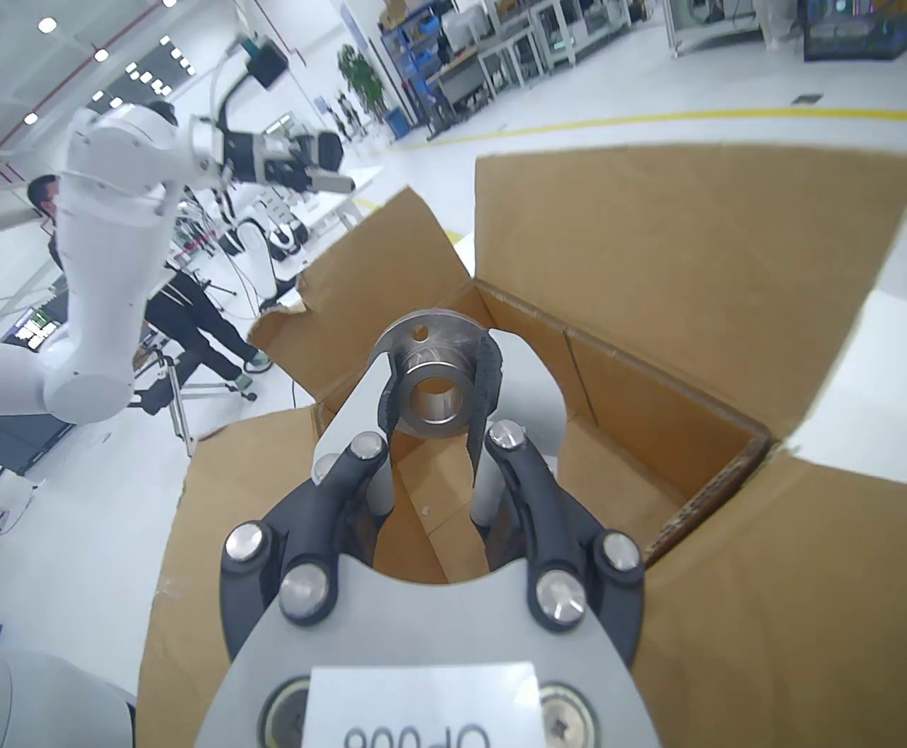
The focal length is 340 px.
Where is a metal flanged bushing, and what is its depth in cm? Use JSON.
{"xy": [433, 346], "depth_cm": 13.1}
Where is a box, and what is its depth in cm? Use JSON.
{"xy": [688, 292], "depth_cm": 17.0}
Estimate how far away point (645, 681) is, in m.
0.109
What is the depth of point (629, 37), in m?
3.351
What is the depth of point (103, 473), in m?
2.695
